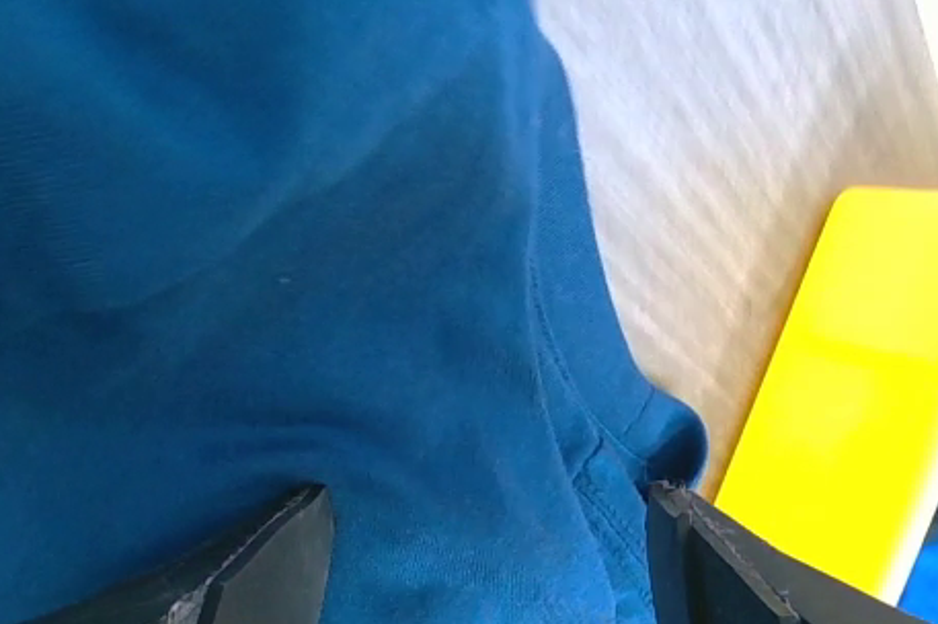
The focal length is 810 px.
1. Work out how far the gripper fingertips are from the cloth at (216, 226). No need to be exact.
That's about 0.07 meters.
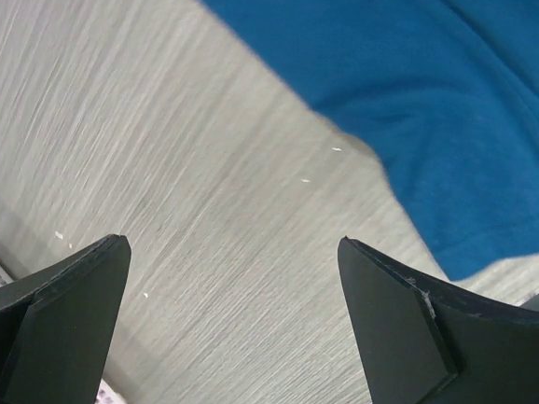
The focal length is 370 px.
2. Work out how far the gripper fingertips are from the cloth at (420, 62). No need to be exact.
That's about 0.18 meters.
